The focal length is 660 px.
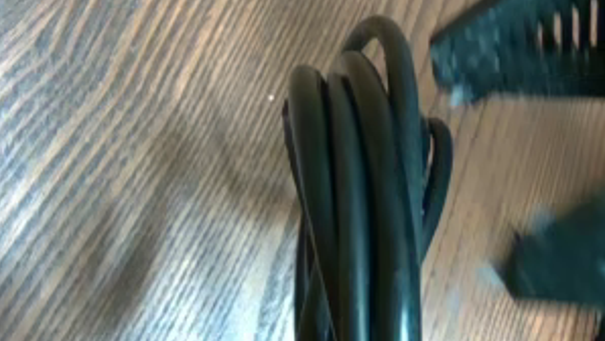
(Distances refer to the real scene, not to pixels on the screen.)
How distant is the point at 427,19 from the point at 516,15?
145 mm

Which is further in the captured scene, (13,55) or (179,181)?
(179,181)

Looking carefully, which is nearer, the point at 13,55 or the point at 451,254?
the point at 13,55

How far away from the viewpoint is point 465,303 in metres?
0.28

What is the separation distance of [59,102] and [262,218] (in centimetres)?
7.3

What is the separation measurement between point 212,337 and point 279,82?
0.09 meters

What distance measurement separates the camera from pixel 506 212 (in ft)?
0.98

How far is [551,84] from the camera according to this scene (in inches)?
5.91

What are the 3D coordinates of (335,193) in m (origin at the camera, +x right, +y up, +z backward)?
(0.005, -0.003, -0.086)

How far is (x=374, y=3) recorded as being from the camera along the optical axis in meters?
0.26

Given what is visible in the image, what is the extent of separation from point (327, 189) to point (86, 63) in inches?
5.34

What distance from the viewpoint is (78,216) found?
197 mm

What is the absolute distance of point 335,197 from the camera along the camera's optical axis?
8.6 cm

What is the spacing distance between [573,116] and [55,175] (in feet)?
0.84

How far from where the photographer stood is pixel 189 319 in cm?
21.2

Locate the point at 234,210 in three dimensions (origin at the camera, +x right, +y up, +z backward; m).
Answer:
(-0.022, -0.013, -0.223)

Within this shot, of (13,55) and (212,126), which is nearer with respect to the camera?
(13,55)

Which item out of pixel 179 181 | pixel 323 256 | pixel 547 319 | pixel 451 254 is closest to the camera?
pixel 323 256

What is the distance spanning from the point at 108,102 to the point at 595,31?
0.451ft

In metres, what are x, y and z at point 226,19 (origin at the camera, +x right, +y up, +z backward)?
(-0.024, 0.050, -0.227)

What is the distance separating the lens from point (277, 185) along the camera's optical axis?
233mm

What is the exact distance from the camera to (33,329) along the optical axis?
0.618ft

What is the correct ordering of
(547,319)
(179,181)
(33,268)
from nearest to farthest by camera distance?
(33,268) → (179,181) → (547,319)
